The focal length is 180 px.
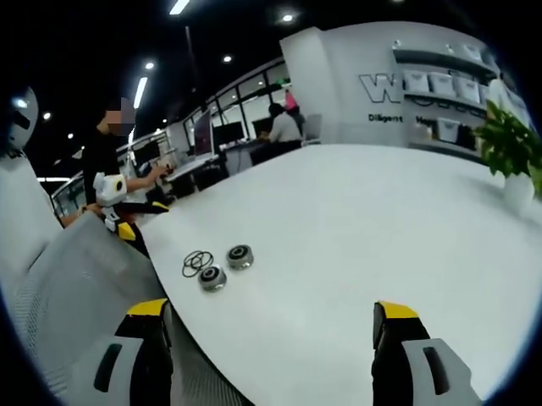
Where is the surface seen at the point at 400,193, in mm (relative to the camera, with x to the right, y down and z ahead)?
(312, -53, 355)

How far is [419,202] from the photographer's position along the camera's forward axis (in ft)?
0.98

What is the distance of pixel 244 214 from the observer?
1.399 ft

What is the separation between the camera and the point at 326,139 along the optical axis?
2082mm

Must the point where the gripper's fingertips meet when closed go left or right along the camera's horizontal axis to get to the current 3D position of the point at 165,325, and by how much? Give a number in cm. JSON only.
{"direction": "left", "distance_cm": 6.5}

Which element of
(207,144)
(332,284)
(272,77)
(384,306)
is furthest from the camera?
(272,77)

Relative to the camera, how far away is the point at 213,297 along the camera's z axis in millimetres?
218

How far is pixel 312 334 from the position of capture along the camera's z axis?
149 mm

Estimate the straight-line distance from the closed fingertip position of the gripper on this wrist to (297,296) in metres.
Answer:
0.08

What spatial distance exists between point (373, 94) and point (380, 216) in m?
2.50

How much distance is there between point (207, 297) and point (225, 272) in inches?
2.02

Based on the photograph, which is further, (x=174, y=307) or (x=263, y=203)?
(x=263, y=203)

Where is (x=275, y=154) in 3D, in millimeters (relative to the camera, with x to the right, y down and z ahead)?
(29, -756, 2146)

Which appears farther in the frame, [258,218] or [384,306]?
[258,218]

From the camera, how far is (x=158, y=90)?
264.5 cm

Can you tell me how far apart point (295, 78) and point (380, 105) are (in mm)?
1266

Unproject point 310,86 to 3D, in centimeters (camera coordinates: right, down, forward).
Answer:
(52.1, -180.5, 200.7)

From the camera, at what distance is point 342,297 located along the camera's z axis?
18.0cm

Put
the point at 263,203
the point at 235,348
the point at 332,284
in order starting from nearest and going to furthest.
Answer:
the point at 235,348 < the point at 332,284 < the point at 263,203

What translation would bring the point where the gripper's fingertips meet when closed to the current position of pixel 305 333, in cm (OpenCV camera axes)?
(2.9, 6.0, 2.7)

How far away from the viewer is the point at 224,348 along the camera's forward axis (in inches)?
5.87

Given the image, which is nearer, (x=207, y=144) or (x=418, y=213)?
(x=418, y=213)

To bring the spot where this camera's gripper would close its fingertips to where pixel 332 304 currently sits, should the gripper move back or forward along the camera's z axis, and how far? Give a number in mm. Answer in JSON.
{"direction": "forward", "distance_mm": 50}

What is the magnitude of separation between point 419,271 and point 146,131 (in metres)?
6.01

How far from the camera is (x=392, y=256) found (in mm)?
208

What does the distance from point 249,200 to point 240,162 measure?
190.0 cm

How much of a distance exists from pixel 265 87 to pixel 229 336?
165.39 inches
